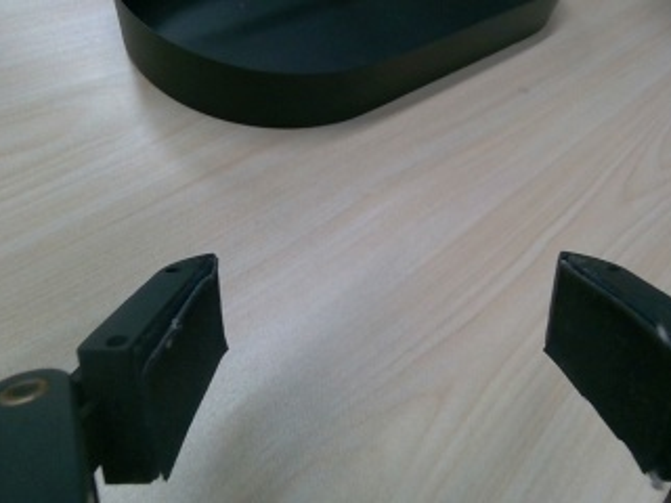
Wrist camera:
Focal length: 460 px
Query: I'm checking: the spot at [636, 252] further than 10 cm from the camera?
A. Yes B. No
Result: A. Yes
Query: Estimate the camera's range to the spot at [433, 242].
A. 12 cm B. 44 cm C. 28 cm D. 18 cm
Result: D. 18 cm
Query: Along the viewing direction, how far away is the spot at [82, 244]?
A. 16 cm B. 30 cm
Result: A. 16 cm
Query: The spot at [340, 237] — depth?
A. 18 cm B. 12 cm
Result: A. 18 cm
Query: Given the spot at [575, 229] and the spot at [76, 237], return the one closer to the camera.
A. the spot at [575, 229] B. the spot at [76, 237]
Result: B. the spot at [76, 237]
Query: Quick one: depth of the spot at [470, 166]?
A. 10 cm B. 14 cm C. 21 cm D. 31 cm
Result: C. 21 cm
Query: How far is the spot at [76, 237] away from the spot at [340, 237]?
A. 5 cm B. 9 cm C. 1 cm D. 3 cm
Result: B. 9 cm
